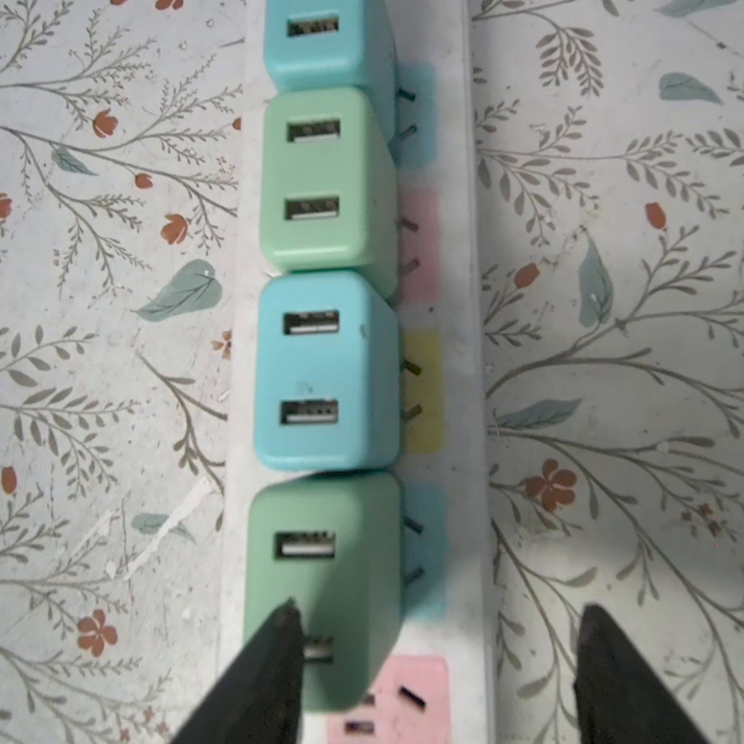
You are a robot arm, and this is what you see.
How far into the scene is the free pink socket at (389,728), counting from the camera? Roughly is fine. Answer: 14 centimeters
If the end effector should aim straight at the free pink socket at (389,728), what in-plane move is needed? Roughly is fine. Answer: left by 1 centimeter; down by 6 centimeters
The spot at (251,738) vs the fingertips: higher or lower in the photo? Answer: lower
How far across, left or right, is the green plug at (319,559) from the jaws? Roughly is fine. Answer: left by 2 centimeters
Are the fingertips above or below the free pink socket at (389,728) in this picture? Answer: above
